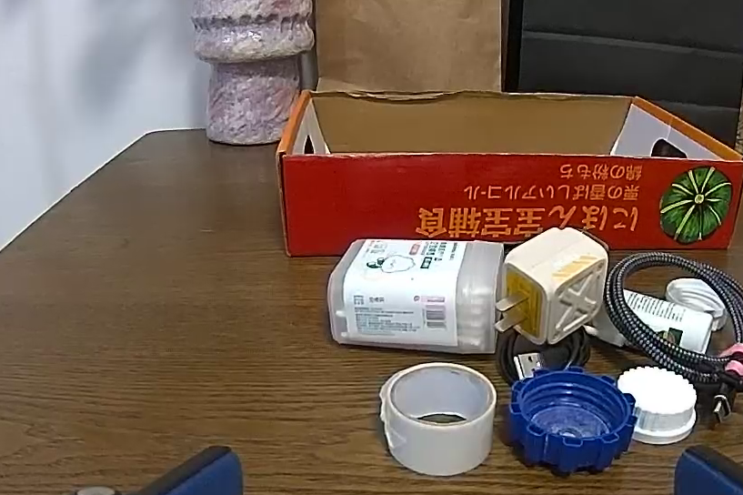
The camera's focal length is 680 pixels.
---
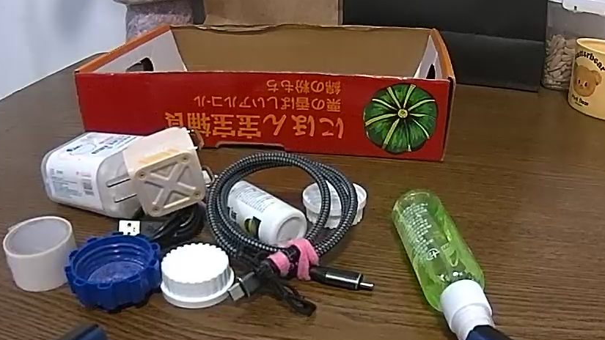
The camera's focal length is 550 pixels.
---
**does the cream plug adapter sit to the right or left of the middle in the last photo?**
left

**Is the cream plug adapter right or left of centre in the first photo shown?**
right

